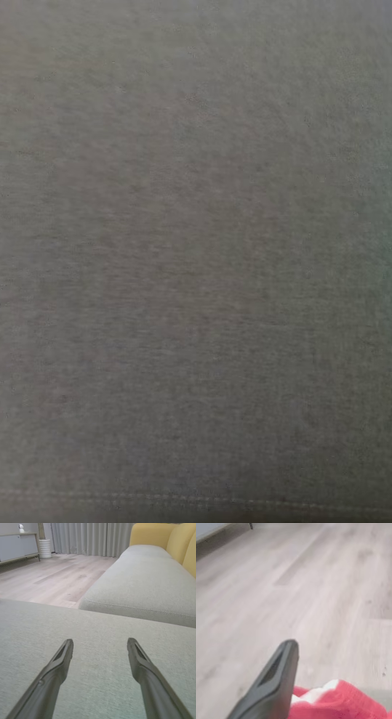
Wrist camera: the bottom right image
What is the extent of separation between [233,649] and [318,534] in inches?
59.69

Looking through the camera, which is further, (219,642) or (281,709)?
(219,642)

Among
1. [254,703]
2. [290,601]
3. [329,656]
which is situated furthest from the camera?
[290,601]

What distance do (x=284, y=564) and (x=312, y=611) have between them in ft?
2.198

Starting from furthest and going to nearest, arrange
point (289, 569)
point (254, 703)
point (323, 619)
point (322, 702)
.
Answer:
point (289, 569), point (323, 619), point (322, 702), point (254, 703)

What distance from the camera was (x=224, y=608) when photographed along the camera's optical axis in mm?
1488

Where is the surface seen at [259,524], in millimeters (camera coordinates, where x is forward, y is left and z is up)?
(2943, 340, 998)

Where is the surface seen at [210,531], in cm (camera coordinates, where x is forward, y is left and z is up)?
(227.1, 62.8, 69.1)

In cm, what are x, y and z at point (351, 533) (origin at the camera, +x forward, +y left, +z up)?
(223.0, -47.2, 72.8)

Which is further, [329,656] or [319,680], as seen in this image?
[329,656]

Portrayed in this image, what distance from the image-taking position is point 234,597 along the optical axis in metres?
1.581

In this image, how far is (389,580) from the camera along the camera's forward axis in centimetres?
142.3

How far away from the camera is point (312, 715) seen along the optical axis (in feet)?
0.898

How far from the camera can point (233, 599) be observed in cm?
155.9

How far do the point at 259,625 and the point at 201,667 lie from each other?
30.3cm

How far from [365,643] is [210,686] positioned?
575mm

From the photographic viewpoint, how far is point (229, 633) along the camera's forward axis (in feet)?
4.206

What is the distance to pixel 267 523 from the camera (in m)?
2.944

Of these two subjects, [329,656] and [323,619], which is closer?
[329,656]

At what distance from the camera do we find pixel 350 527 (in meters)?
2.404

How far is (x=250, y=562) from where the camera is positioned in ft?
6.594

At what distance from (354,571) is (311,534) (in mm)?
914

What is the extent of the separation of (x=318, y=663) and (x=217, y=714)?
1.186 feet
